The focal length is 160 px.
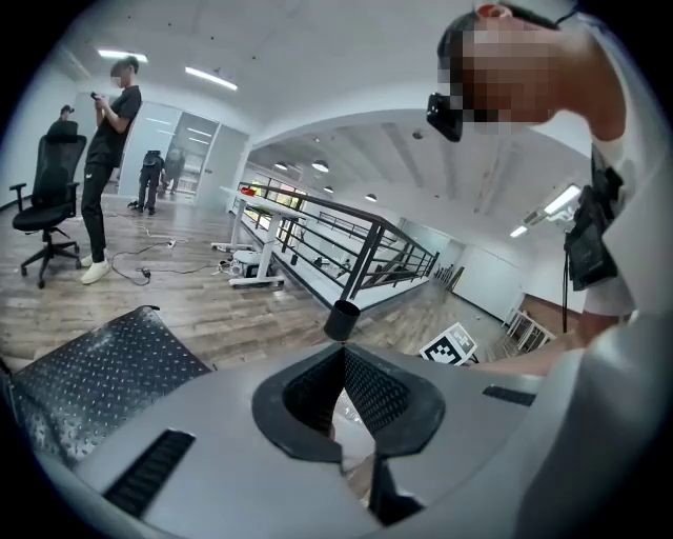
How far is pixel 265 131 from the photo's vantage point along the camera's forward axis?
3174 mm

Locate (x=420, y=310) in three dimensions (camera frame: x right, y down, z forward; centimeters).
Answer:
(138.3, 73.3, 253.5)

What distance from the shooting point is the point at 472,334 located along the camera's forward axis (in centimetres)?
232.1

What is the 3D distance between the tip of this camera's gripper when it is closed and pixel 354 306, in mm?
1202

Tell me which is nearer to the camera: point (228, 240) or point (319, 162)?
point (228, 240)

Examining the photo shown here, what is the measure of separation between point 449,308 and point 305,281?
348.1 centimetres

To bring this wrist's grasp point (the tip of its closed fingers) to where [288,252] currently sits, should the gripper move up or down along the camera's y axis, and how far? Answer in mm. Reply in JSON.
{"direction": "up", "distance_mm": 300}

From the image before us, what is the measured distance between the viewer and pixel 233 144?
318.7 cm

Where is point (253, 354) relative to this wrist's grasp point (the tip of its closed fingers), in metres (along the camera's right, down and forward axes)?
(-0.501, 0.440, 0.664)

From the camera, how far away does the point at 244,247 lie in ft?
6.55

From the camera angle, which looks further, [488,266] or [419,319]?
[488,266]

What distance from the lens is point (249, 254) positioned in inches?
56.43

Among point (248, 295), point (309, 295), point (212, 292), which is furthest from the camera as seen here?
point (309, 295)

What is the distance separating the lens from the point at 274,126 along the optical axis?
111.64 inches

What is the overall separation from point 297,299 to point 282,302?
174mm

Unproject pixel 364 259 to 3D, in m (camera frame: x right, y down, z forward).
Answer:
(0.227, -0.079, 1.482)

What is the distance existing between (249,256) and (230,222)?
8.268 ft

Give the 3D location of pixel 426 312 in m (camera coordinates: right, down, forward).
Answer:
(1.511, 0.779, 2.534)

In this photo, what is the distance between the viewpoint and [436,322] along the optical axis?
2255 mm

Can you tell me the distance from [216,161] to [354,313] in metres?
5.04

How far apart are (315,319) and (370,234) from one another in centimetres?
89.9

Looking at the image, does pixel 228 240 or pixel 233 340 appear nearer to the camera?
pixel 233 340

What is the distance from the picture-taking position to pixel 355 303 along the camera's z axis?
65.79 inches

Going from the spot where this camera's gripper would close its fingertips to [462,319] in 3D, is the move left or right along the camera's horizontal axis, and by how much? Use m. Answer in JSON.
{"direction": "right", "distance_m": 2.668}

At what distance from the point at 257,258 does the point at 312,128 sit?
2.32m

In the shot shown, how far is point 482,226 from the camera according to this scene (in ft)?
13.90

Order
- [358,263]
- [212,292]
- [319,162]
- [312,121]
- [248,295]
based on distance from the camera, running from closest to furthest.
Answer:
[212,292]
[248,295]
[358,263]
[312,121]
[319,162]
